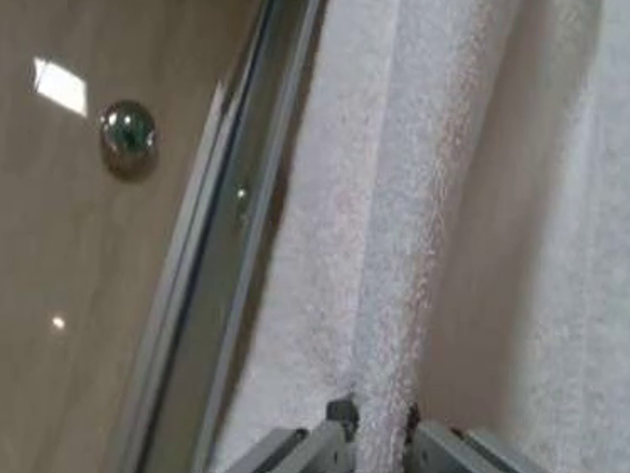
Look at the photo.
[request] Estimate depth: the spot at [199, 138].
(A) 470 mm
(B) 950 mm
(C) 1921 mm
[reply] (B) 950 mm
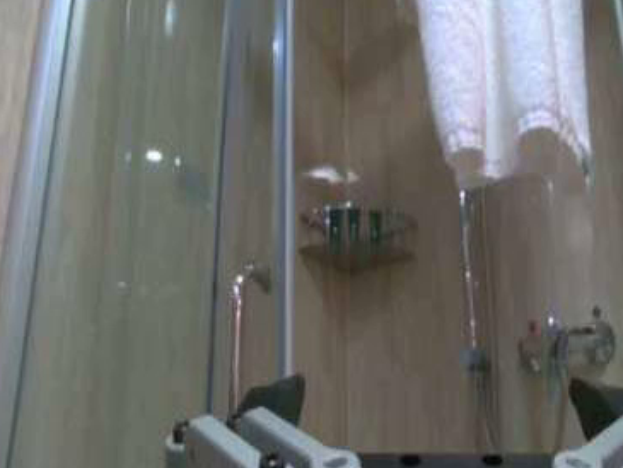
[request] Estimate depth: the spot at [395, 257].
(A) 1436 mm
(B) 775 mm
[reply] (A) 1436 mm
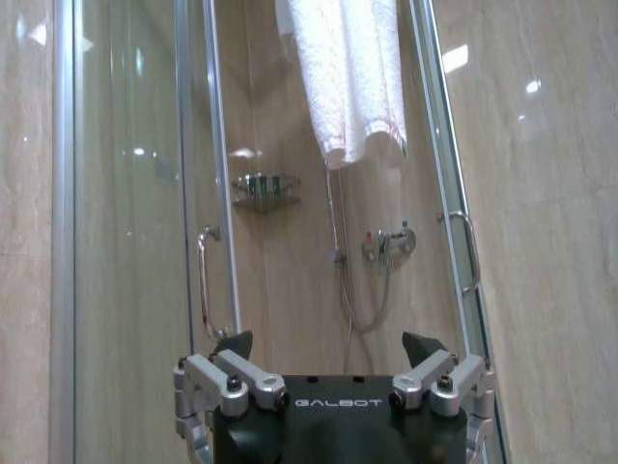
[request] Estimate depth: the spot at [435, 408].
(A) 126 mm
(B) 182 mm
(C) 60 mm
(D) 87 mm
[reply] (A) 126 mm
